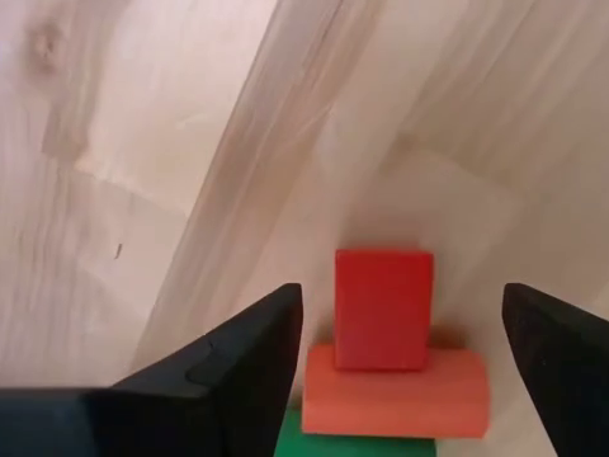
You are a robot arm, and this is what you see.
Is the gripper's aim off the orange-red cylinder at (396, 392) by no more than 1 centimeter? No
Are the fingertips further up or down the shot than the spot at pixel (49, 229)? Down
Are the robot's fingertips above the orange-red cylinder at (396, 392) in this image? Yes
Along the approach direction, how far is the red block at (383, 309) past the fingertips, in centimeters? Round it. 1
